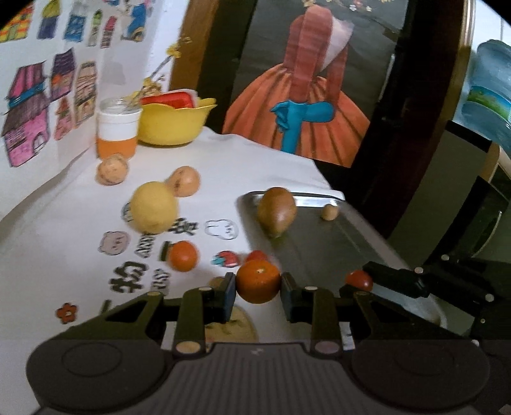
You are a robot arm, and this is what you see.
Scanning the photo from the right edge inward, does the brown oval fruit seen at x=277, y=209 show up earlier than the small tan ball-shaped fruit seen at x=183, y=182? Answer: Yes.
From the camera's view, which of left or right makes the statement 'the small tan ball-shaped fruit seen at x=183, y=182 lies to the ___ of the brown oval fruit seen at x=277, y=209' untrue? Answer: Right.
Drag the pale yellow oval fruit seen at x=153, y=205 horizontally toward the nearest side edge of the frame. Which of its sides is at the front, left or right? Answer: Left.
